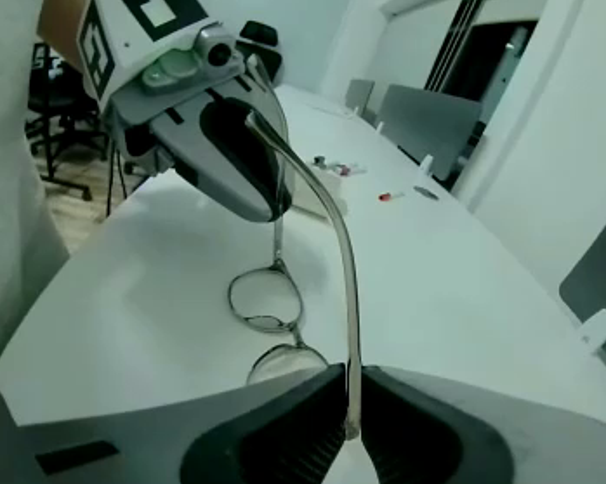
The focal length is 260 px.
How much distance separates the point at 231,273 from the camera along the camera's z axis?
0.691ft

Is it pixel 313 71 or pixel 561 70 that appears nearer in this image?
pixel 561 70

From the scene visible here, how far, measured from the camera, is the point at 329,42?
84.78 inches

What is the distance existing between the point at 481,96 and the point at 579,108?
0.797m

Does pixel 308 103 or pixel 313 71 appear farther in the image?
pixel 313 71

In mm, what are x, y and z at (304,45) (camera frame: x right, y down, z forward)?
(-46, -1861, 2171)

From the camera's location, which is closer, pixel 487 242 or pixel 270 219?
pixel 270 219

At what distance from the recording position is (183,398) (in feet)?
0.413

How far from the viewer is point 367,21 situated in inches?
79.41

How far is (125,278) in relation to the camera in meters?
0.176

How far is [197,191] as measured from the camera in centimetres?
29.5

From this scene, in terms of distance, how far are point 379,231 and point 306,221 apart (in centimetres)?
10.3

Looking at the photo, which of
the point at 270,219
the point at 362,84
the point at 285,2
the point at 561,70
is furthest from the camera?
the point at 285,2

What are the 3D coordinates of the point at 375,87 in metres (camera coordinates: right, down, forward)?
(0.586, -1.329, 1.987)

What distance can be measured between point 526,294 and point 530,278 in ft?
0.266

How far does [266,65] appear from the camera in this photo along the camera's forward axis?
2165 millimetres

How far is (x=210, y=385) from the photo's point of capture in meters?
0.136

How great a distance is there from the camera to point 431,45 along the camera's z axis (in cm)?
126.0

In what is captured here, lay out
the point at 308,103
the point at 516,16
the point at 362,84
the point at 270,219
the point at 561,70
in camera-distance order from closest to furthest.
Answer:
the point at 270,219
the point at 561,70
the point at 516,16
the point at 308,103
the point at 362,84

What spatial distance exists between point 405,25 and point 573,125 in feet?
6.488

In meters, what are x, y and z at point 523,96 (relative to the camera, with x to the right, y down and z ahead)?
(0.549, -0.380, 0.473)

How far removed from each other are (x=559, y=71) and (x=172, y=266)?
0.846 metres

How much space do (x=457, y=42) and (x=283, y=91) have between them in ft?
3.535
